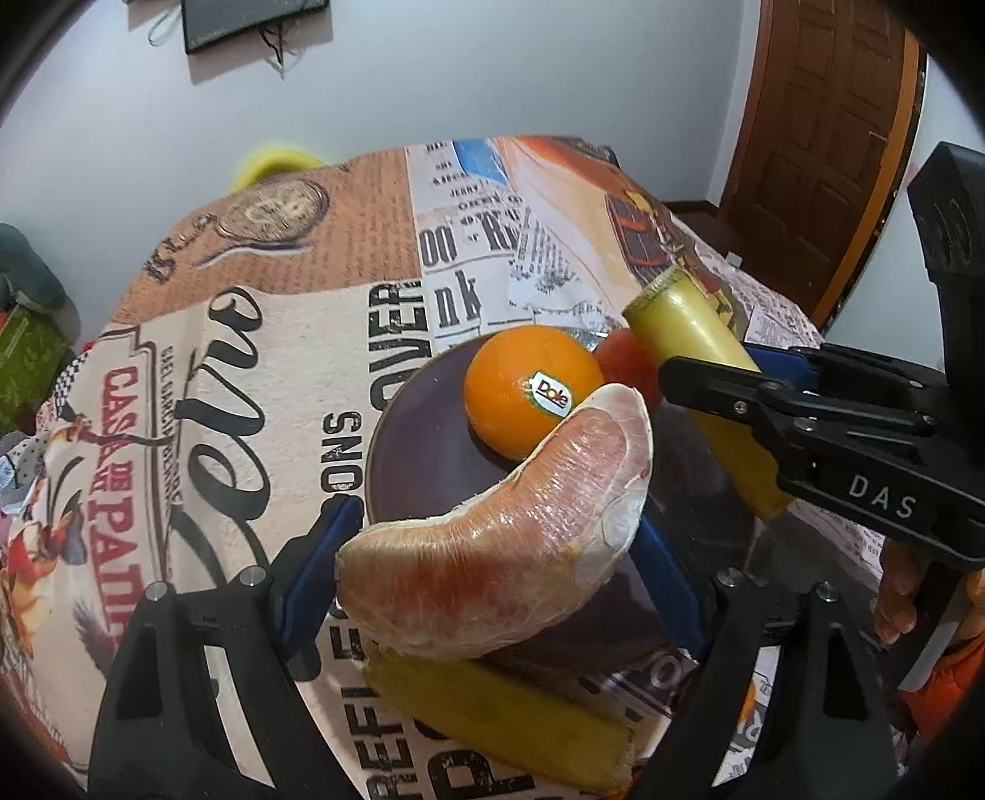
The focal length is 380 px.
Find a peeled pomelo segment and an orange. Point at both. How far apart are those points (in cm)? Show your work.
Peeled pomelo segment: at (466, 581), depth ≈ 8.8 cm
Orange: at (528, 376), depth ≈ 15.6 cm
Offset across the image ≈ 5.9 cm
Depth offset = 15.6 − 8.8 = 6.8 cm
Distance = √(offset across the image² + depth offset²) = √(5.9² + 6.8²) = 9.0 cm
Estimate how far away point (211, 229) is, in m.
0.28
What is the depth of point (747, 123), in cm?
122.3
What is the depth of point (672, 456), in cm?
18.8
